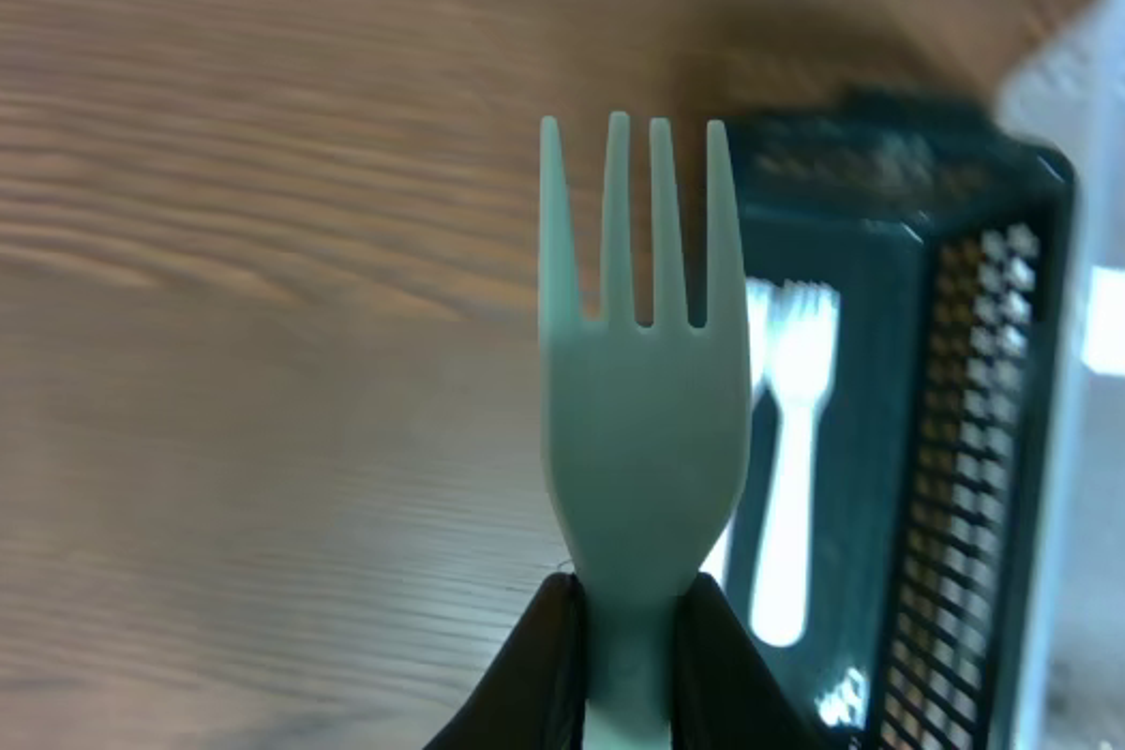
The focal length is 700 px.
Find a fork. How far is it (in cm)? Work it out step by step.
Position in the image: (802, 354)
Endpoints: (773, 646), (808, 285)
Size in pixels = √((808 - 773)² + (646 - 285)²) = 363 px
Physical size ≈ 16.5 cm
Depth = focal length · physical size / size in pixels = 700 · 16.5 / 363 = 31.8 cm
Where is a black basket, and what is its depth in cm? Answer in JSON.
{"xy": [905, 206], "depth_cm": 30.0}
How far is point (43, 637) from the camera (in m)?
0.311
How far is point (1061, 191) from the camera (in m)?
0.235
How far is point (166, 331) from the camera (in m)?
0.310
